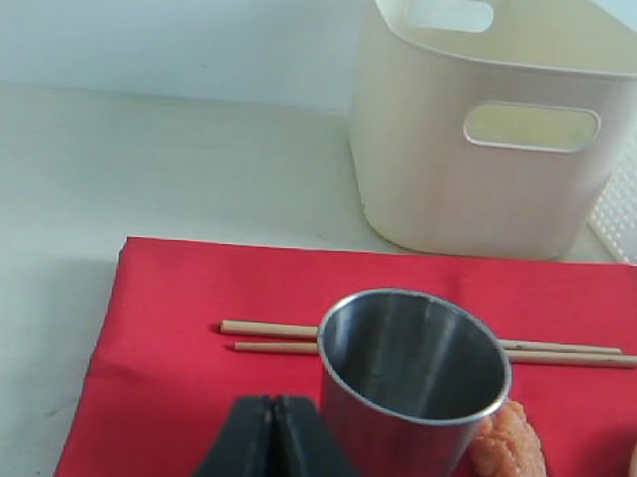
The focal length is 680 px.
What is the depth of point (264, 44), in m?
0.632
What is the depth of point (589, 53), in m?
0.507
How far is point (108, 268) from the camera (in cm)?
43.2
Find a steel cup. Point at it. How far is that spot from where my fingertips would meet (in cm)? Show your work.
Where the fingertips would meet: at (280, 445), depth ≈ 12.0 cm
Steel cup: at (412, 378), depth ≈ 31.8 cm
Ahead = object depth - fingertip depth = 31.8 - 12.0 = 19.8 cm
Right of the fingertips ≈ 6.5 cm
Down from the fingertips ≈ 2.1 cm
Straight-line distance = sqrt(ahead^2 + right^2 + down^2) = sqrt(19.8^2 + 6.5^2 + 2.1^2) = 20.9 cm
